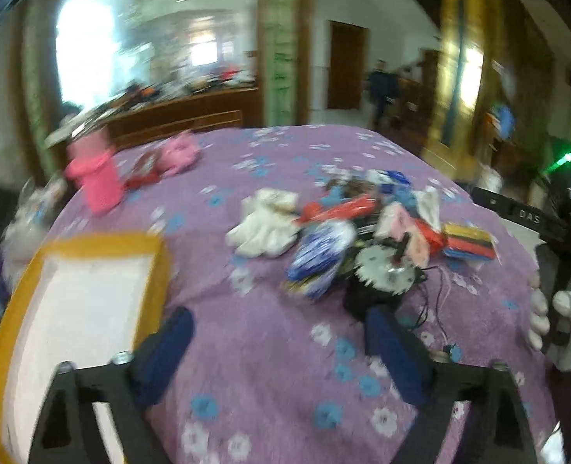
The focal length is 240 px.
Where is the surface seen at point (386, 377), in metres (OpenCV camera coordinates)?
(0.089, 0.125, 0.169)

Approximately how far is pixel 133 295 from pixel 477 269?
0.45 meters

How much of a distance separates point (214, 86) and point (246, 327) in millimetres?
1177

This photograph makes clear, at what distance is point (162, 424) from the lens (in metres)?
0.13

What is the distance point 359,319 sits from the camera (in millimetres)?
214

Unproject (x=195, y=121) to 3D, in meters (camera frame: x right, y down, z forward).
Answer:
(-0.423, -0.530, 1.014)

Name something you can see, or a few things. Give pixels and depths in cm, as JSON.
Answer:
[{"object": "blue-white pack", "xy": [321, 252], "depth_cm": 21.7}, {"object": "purple flowered tablecloth", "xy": [270, 365], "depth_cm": 18.0}, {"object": "gear", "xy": [383, 275], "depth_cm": 19.4}]

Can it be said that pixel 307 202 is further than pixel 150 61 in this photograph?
No

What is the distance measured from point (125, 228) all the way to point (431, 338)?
424 mm

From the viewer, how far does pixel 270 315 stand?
21.9 centimetres

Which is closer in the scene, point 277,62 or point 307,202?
point 307,202

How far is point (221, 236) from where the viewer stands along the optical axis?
0.989 ft

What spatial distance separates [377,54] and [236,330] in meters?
5.00

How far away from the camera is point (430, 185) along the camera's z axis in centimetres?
45.4

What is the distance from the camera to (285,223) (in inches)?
11.42

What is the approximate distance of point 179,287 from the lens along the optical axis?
237 millimetres

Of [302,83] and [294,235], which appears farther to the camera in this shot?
[302,83]

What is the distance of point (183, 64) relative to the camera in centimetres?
95.8
